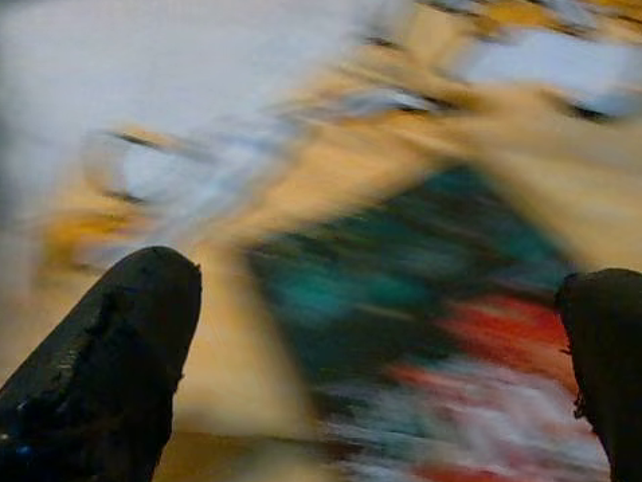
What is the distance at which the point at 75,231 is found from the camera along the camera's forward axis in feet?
1.24

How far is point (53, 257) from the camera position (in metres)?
0.37

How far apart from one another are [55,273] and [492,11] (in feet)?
1.27

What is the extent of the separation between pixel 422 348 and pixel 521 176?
0.383 ft

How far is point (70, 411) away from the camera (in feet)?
0.20

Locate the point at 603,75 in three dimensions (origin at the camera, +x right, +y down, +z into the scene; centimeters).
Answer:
(19.2, -11.2, 36.2)

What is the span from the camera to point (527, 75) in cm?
37.7

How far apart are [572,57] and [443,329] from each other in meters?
0.27

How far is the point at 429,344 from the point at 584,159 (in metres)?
0.13

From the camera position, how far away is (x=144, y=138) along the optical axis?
1.545 ft

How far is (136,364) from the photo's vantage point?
75mm

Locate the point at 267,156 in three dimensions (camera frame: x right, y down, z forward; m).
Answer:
(-0.036, -0.057, 0.373)

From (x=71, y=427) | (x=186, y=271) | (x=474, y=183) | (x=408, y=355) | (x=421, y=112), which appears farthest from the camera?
(x=421, y=112)

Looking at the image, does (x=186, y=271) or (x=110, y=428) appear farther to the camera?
(x=186, y=271)

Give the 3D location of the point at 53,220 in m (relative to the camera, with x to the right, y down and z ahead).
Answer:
(-0.198, -0.015, 0.407)

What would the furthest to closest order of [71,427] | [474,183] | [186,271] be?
[474,183]
[186,271]
[71,427]

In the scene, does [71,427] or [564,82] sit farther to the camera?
[564,82]

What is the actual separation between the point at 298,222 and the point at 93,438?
234 millimetres

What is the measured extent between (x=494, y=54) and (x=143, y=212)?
0.28 m

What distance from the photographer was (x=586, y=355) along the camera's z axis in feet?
0.30

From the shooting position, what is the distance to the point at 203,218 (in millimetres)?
331

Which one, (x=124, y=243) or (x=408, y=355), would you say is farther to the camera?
(x=124, y=243)

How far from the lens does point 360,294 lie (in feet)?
0.81
